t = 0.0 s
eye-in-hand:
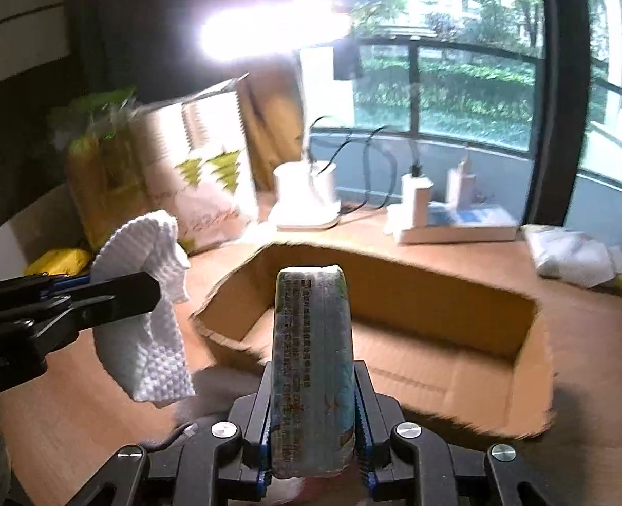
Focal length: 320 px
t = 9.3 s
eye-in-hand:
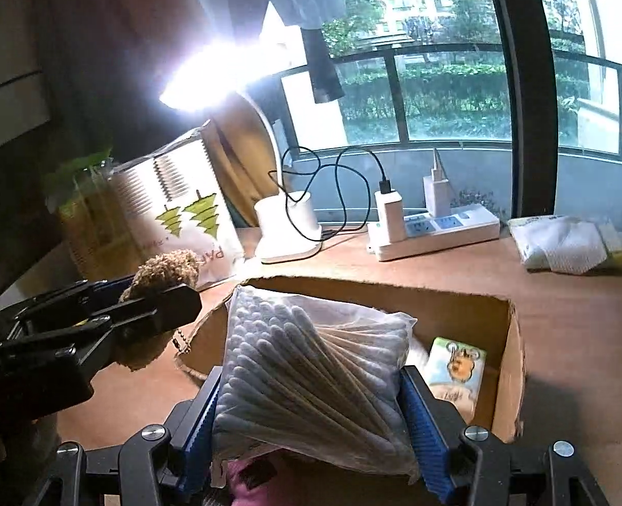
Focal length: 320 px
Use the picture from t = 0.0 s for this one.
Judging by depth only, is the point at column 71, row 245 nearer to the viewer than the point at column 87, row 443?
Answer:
no
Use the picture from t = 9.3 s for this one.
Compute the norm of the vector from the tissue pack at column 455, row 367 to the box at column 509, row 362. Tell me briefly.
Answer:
Approximately 0.044 m.
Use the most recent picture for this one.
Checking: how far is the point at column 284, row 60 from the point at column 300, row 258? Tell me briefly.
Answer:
Around 0.283 m.
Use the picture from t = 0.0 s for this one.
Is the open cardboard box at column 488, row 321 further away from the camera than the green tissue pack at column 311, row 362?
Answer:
yes
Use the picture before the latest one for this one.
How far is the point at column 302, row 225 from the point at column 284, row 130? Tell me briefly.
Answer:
Just about 0.165 m.
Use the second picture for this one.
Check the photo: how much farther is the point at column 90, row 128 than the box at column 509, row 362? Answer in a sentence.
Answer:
That's about 0.268 m.
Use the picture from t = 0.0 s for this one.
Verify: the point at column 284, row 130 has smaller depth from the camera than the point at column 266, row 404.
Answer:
no
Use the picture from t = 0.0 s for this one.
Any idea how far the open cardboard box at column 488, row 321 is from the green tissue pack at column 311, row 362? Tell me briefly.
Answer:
Roughly 0.220 m.
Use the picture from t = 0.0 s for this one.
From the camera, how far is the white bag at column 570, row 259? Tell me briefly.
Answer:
Around 0.308 m.
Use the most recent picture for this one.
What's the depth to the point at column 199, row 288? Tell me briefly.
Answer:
About 0.455 m.
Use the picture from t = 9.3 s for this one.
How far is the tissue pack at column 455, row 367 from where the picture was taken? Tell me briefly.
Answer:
About 0.210 m from the camera.
